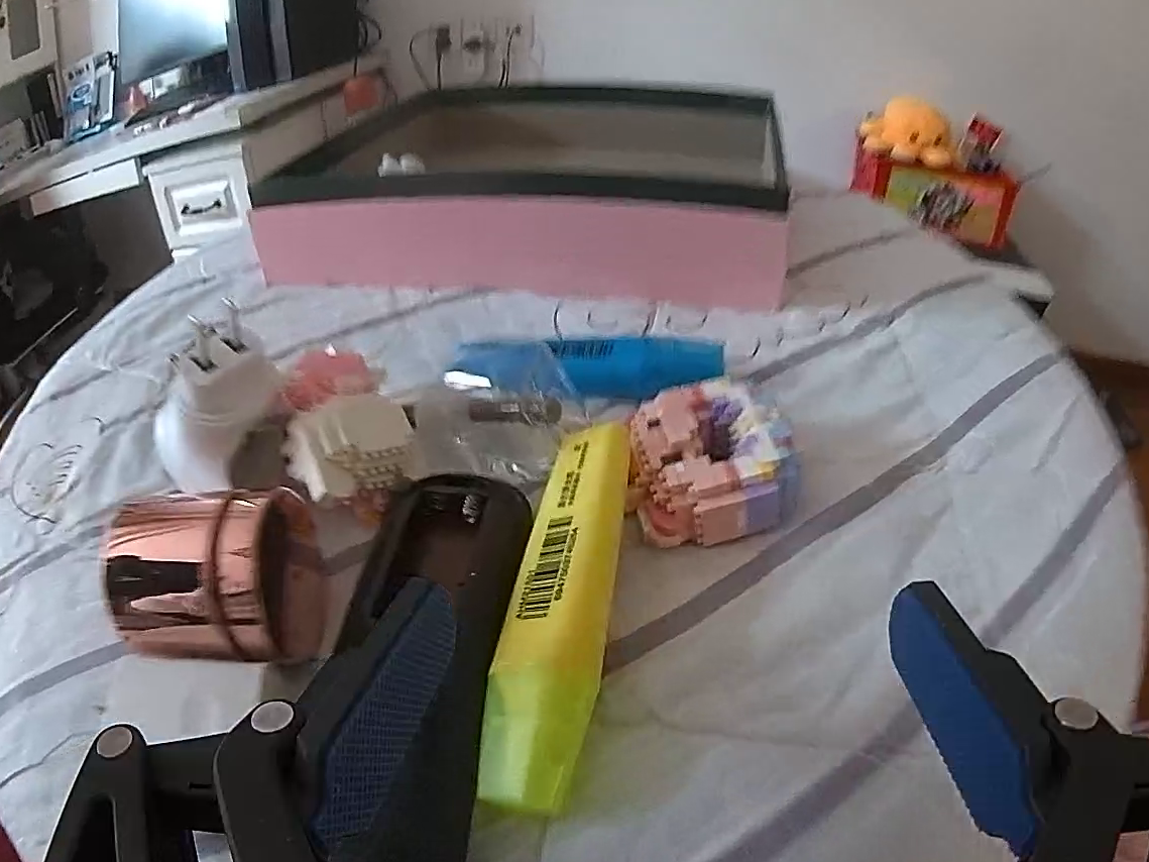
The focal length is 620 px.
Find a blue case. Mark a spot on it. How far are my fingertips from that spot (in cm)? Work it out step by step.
Where the fingertips would meet: pixel (673, 596), depth ≈ 12.9 cm
Blue case: pixel (590, 358), depth ≈ 21.6 cm
Ahead = object depth - fingertip depth = 21.6 - 12.9 = 8.7 cm
Right of the fingertips ≈ -2.8 cm
Down from the fingertips ≈ -5.9 cm
Distance = √(ahead² + right² + down²) = √(8.7² + (-2.8)² + (-5.9)²) = 10.9 cm
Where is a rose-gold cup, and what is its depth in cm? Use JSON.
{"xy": [207, 580], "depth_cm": 11.0}
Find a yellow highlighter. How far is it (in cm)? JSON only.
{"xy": [559, 601], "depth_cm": 13.2}
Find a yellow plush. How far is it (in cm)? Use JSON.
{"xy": [913, 125], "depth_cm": 103.5}
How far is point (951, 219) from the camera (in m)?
1.129
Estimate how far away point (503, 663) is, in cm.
12.5
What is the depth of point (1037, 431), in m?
0.212
